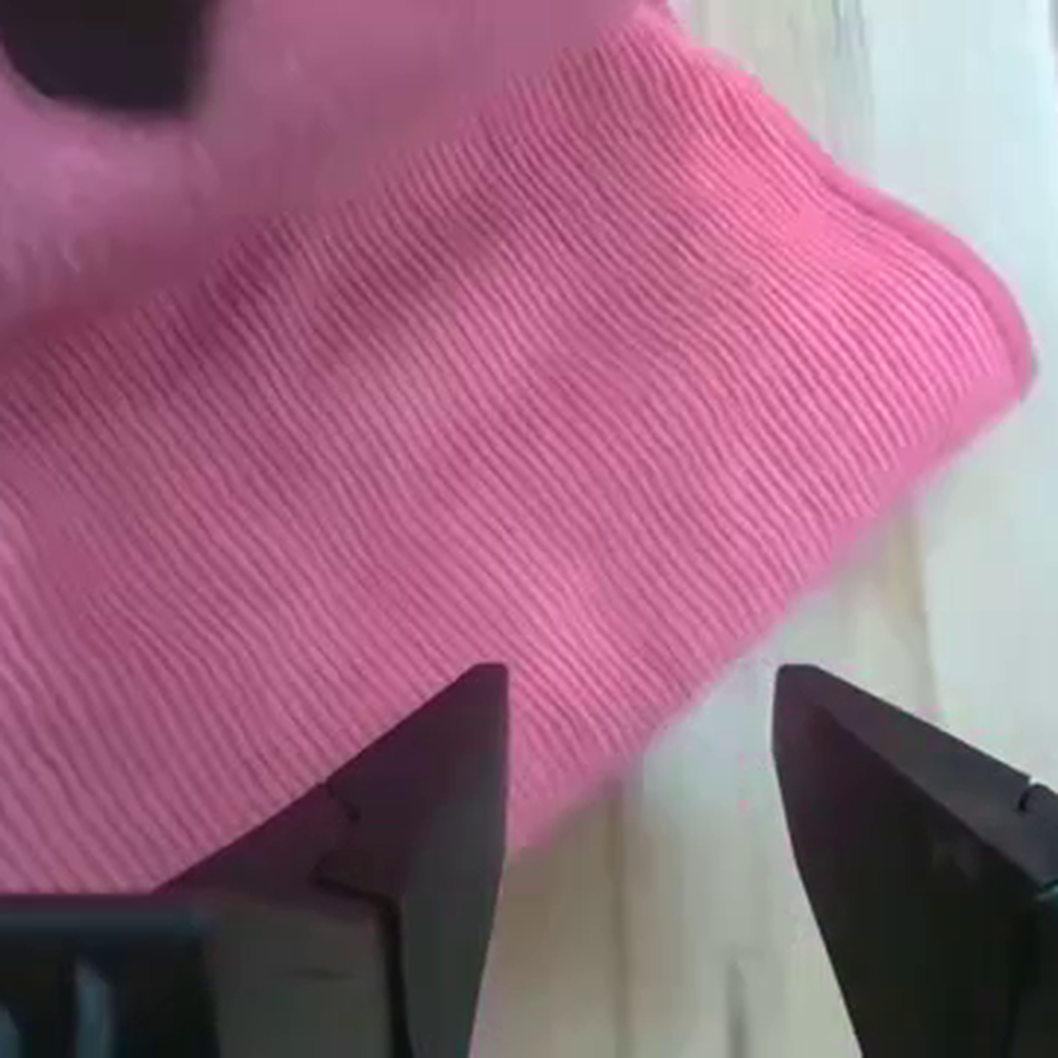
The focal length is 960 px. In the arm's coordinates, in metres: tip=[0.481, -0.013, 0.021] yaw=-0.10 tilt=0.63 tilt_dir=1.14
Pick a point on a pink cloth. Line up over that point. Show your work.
Pink cloth: pixel (154, 430)
Spot straight below the gripper: (597, 705)
Offset right in the picture ≈ -0.060 m
Offset up in the picture ≈ 0.035 m
Picture right, in the arm's axes = (cos(yaw), sin(yaw)) = (cos(-0.10), sin(-0.10)) = (0.995, -0.100)
Picture up, in the arm's axes = (-sin(yaw), cos(yaw)) = (0.100, 0.995)
Move = offset right · picture right + offset up · picture up = -0.060 · (0.995, -0.100) + 0.035 · (0.100, 0.995) = (-0.056, 0.041) m
Target = tip + move = (0.481, -0.013) + (-0.056, 0.041) = (0.425, 0.028) m
Length of the move = √((-0.056)² + 0.041²) = 0.069 m
Lined up to begin with (within 0.02 m)? 0.069 ≥ 0.02, so no
